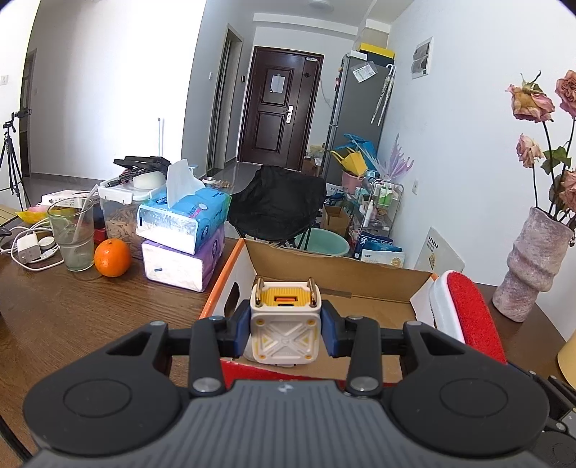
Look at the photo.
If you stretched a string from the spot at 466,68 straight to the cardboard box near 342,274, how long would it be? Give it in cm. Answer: 146.5 cm
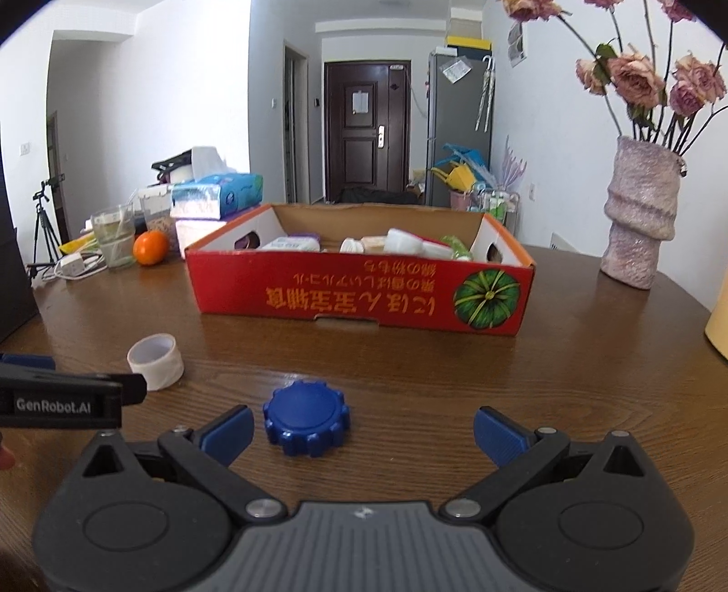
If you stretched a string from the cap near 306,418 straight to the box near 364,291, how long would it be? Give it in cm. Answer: 13.3 cm
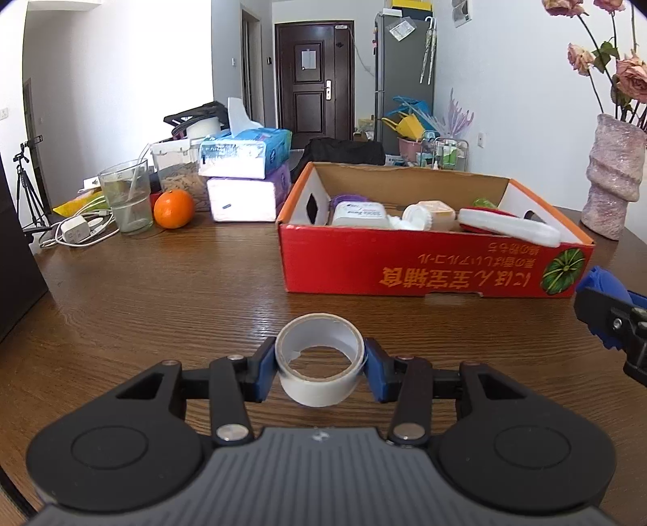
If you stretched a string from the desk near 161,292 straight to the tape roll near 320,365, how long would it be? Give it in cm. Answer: 18.3 cm
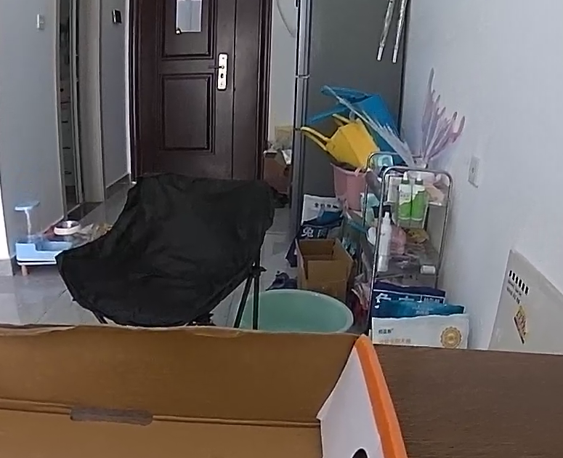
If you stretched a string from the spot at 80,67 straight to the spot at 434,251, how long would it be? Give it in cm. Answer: 290.3 cm
